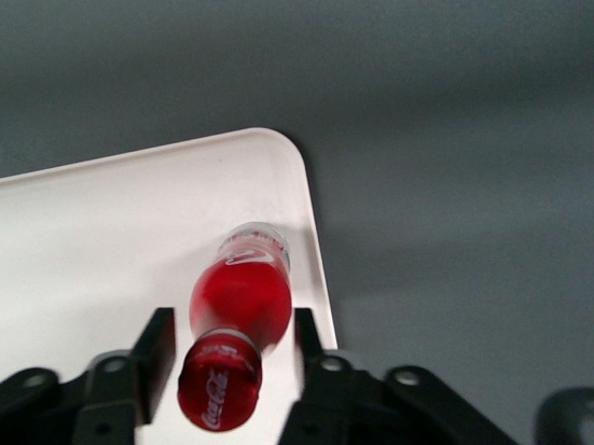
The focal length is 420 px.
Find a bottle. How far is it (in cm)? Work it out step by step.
Pixel: (240, 307)
Opposite edges: (190, 308), (276, 342)
Span in pixels = √((276 - 190)² + (342 - 308)²) = 92 px
True span ≈ 4.2 cm
Depth = focal length · true span / span in pixels = 420 · 4.2 / 92 = 19.2 cm
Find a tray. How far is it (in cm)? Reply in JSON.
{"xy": [44, 267], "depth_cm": 32.4}
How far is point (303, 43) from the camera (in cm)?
30.2
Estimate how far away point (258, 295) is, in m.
0.184
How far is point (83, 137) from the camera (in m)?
0.315
